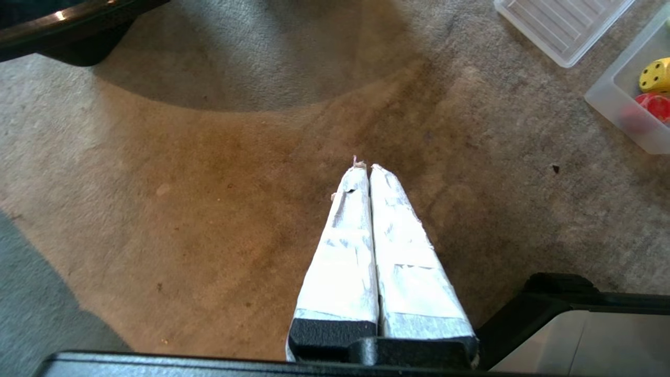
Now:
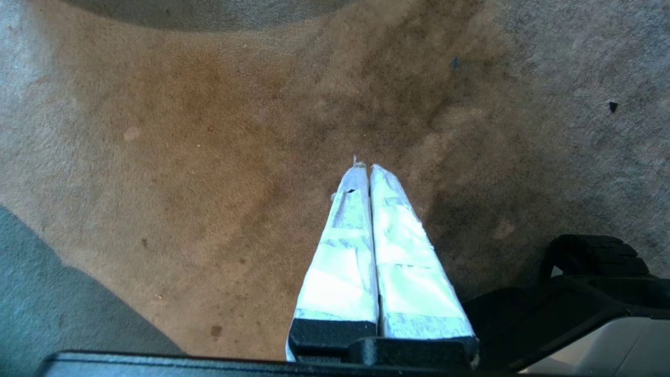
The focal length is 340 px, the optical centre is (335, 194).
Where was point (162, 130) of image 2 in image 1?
[189, 186]
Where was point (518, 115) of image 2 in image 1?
[482, 175]
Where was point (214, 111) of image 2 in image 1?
[234, 172]
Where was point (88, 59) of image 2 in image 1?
[137, 131]
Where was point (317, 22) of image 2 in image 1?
[320, 106]
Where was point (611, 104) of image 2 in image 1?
[554, 167]
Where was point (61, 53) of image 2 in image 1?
[117, 127]
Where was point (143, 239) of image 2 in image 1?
[159, 283]
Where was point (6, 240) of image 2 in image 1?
[33, 285]
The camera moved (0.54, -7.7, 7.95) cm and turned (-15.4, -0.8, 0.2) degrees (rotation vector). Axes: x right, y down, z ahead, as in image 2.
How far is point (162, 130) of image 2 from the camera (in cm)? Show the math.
Same point in image 1: (189, 186)
Lens distortion: small
Without the rotation = (189, 186) rotated by (15.4, 0.8, -0.2) degrees = (188, 93)
Disparity in y = 93 - 130 = -37 px
Pixels from centre = 93 - 194 = -101 px
Depth = (focal length × move down - pixels from centre × move ahead) / disparity = (340 × (-7.7) - (-101) × 7.95) / (-37) = (-2618 - (-802.95)) / (-37) = -1815.05 / (-37) = 49.1 cm
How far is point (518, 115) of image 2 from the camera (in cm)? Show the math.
Same point in image 1: (482, 175)
Lens distortion: small
Without the rotation = (482, 175) rotated by (15.4, 0.8, -0.2) degrees = (496, 79)
Disparity in y = 79 - 115 = -36 px
Pixels from centre = 79 - 194 = -115 px
Depth = (focal length × move down - pixels from centre × move ahead) / disparity = (340 × (-7.7) - (-115) × 7.95) / (-36) = (-2618 - (-914.25)) / (-36) = -1703.75 / (-36) = 47.3 cm
